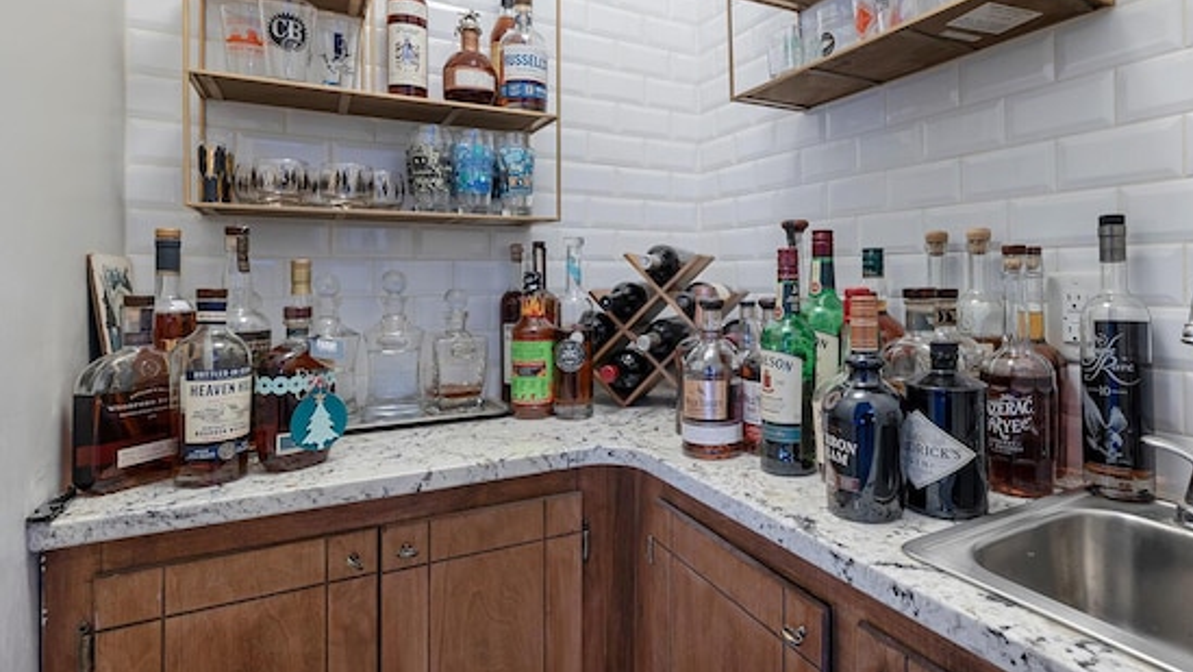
### Along whichever side is longest, how long is the liquor bottle located at 1118,377?
28.0 cm

### will need to grip the liquor bottle located at 1118,377, how wide is it
6.7 cm

### What is the longest measurement of the upper wooden shelf located at 359,101?
52.1 cm

### How long would a straight line from the wooden wine rack located at 646,316 to the upper wooden shelf located at 359,101 be?
53.0 cm

### Which is closest to the camera between the wooden wine rack and the liquor bottle located at 1118,377?
the liquor bottle

